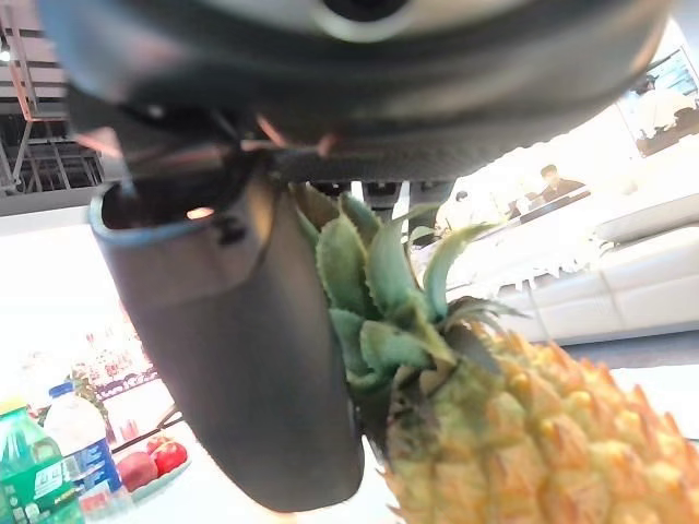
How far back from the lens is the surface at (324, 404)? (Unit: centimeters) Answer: Looks like 7.7 cm.
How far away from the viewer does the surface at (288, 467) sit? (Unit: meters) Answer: 0.082 m, roughly.
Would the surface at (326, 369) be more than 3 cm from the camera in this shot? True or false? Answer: True.
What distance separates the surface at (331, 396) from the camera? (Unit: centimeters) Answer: Close to 7.8 cm.
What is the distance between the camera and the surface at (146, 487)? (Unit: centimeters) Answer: Close to 52.3 cm.
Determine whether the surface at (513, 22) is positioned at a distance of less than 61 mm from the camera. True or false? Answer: True.
